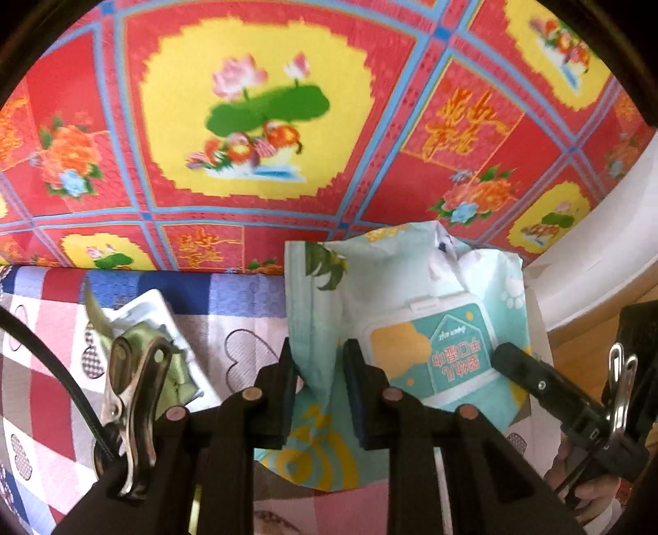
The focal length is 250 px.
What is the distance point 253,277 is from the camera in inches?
8.80

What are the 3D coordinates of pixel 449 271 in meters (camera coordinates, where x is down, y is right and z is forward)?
(-0.006, 0.078, 0.136)

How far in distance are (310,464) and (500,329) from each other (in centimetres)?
13.2

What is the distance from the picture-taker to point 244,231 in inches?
7.01

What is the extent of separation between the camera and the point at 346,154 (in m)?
0.126

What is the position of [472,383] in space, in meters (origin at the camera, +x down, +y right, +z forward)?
(0.055, 0.083, 0.110)

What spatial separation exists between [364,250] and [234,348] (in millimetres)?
130

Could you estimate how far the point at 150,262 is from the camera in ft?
0.644

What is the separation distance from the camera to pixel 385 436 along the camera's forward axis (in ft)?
0.210

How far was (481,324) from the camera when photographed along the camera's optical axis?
0.124m

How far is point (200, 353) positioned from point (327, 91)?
19.8 cm

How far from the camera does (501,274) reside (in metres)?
0.135

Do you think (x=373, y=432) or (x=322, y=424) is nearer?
(x=373, y=432)

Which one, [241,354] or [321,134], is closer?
[321,134]

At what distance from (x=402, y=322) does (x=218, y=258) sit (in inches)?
6.25

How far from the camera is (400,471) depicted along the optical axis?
0.046 meters

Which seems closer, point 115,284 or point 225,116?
point 225,116

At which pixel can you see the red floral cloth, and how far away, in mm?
[255, 124], 104 mm
